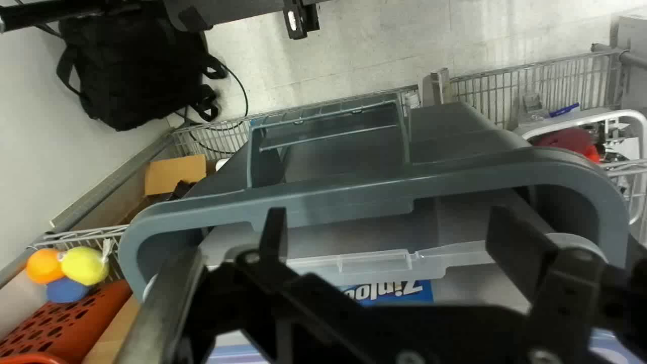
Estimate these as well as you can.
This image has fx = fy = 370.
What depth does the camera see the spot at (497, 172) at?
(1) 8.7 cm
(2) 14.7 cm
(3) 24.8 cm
3
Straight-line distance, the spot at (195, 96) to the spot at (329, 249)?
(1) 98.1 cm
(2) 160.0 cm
1
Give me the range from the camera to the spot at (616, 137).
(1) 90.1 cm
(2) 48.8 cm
1
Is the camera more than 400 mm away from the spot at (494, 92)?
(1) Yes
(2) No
1
